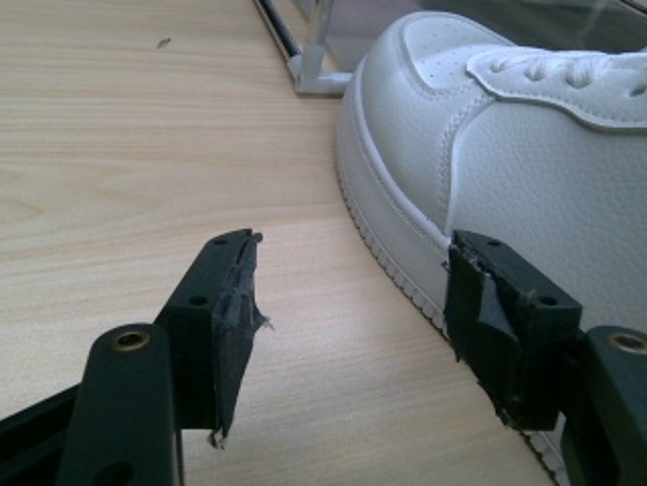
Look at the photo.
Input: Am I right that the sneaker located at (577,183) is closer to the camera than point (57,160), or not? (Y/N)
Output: Y
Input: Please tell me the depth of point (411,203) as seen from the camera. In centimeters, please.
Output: ~15.5 centimeters
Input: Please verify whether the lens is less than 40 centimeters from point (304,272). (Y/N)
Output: Y
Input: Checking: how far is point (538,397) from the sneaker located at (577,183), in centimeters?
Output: ~6.4 centimeters
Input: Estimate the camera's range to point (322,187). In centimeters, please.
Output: ~19.9 centimeters
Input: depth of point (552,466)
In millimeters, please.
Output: ~122 millimeters
